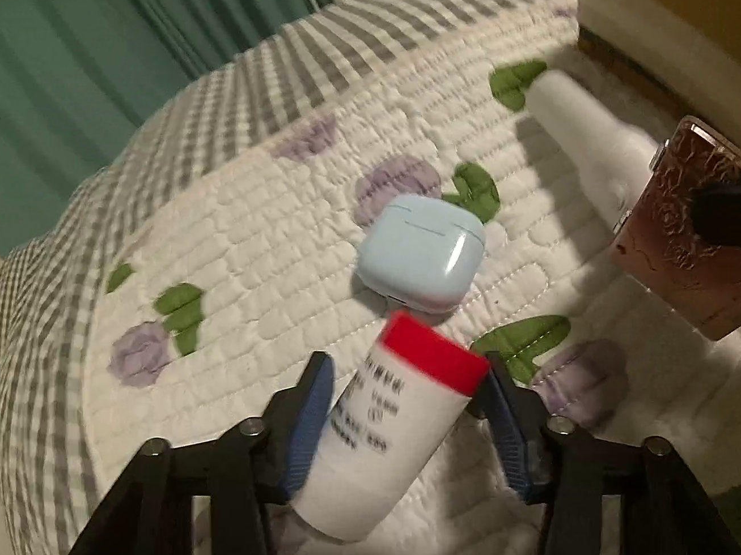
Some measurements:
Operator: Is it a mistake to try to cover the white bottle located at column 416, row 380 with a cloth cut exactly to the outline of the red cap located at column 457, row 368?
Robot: Yes
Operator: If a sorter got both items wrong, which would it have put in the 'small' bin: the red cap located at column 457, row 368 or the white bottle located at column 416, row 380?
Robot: The white bottle
